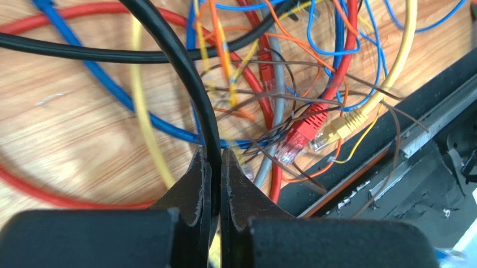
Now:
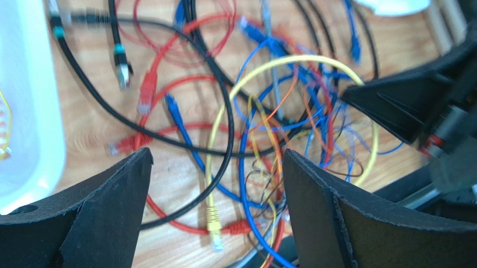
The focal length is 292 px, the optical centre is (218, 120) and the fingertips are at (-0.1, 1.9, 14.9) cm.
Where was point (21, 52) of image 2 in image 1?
out of view
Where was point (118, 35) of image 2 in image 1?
out of view
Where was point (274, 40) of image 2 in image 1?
out of view
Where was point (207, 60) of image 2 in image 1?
out of view
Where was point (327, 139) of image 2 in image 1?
[347, 7]
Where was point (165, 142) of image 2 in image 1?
[19, 51]
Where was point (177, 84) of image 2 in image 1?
out of view
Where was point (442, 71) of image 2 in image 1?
out of view
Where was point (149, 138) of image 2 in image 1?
out of view
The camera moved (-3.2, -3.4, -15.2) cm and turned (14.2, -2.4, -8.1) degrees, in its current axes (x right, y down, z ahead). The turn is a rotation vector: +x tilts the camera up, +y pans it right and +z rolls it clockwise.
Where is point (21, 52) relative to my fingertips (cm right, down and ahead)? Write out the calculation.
Same point in image 1: out of view, so can't triangulate
Depth: about 18.4 cm
Right of the camera: about -12.6 cm
Down from the camera: about -4.4 cm
From the fingertips = (right, down, depth) - fingertips = (-12.6, -4.4, 18.4) - (-0.1, 1.9, 14.9) = (-12.5, -6.3, 3.5) cm
If I closed now, would that point be between the fingertips? no
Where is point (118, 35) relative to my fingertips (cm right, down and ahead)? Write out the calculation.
Same point in image 1: out of view, so can't triangulate
Depth: about 29.9 cm
Right of the camera = (x - centre x) * depth / focal length = (118 - 218) * 29.9 / 292 = -10.2 cm
Down from the camera = (y - centre y) * depth / focal length = (35 - 120) * 29.9 / 292 = -8.7 cm
From the fingertips = (right, down, depth) - fingertips = (-10.2, -8.7, 29.9) - (-0.1, 1.9, 14.9) = (-10.1, -10.6, 15.0) cm
If I closed now, would that point be between the fingertips? no
